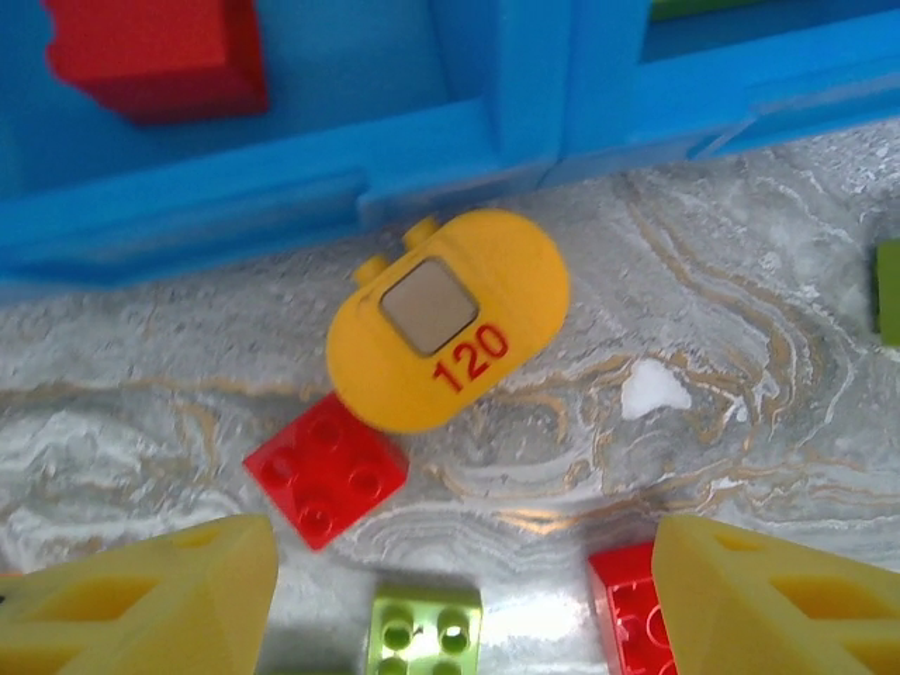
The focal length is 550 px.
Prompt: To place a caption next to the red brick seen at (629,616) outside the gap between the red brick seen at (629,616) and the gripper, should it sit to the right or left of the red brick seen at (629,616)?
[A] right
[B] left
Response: [A] right

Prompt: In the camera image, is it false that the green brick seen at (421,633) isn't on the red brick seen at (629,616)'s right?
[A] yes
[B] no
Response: [B] no

